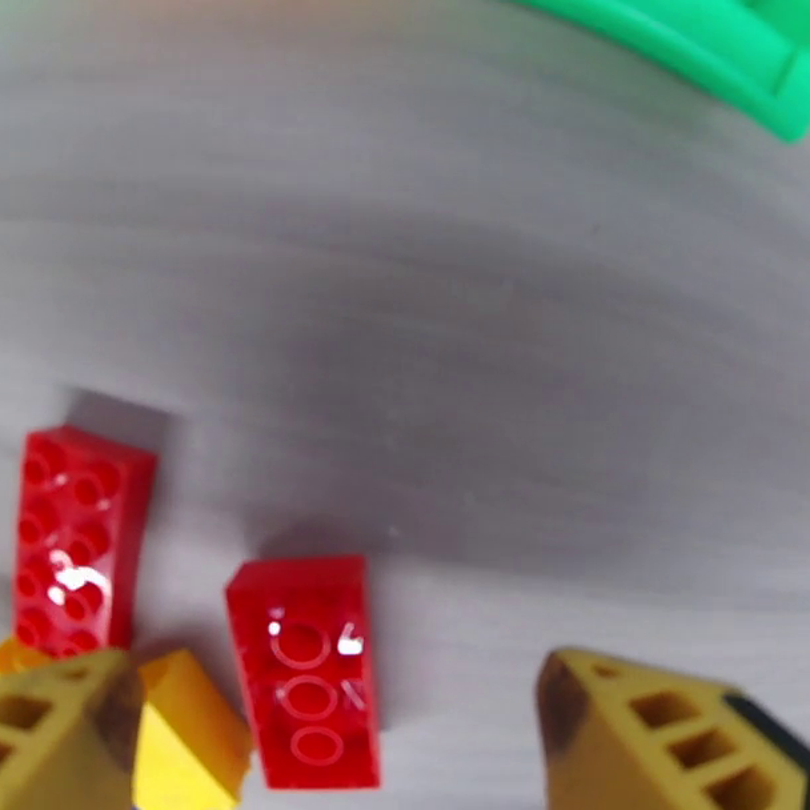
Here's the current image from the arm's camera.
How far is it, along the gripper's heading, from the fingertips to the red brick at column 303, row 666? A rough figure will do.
2 cm
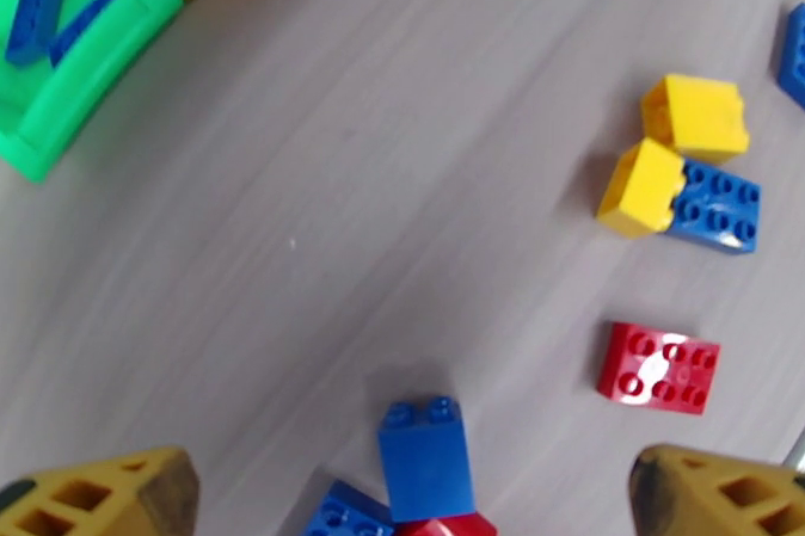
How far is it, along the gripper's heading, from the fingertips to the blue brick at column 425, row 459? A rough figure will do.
6 cm
